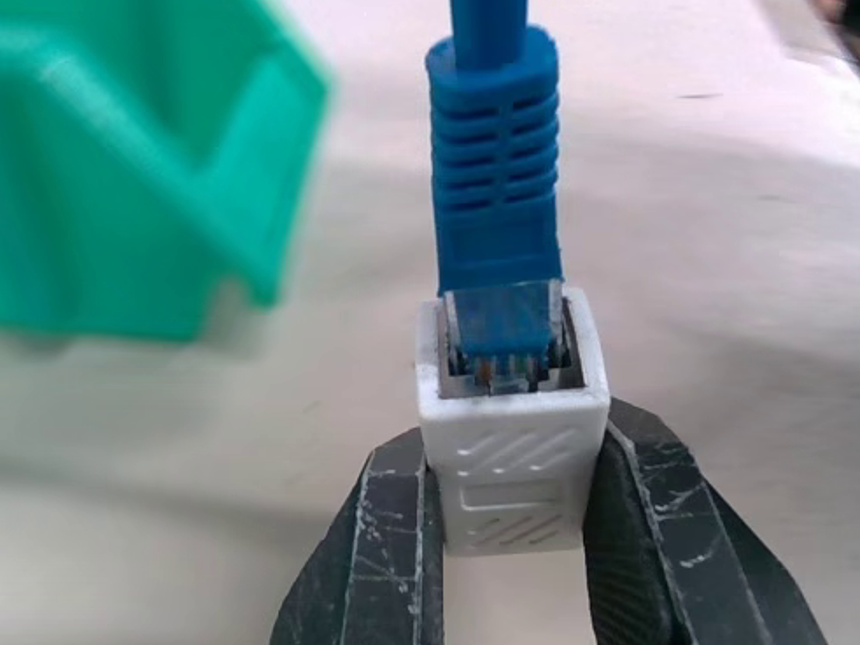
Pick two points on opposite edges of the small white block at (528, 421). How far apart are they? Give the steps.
Actual size ≈ 2.1 cm
Endpoints: (423, 434), (606, 413)
Size in the image = √((606 - 423)² + (434 - 413)²) = 184 px
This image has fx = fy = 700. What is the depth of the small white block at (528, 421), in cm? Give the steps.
Depth = focal length × actual size / size in the image = 700 × 2.1 / 184 = 8.0 cm
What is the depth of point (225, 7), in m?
0.213
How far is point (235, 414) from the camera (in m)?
0.161
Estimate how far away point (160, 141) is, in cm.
14.0
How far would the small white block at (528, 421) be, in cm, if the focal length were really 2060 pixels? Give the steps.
Depth = focal length × actual size / size in the image = 2060 × 2.1 / 184 = 23.5 cm
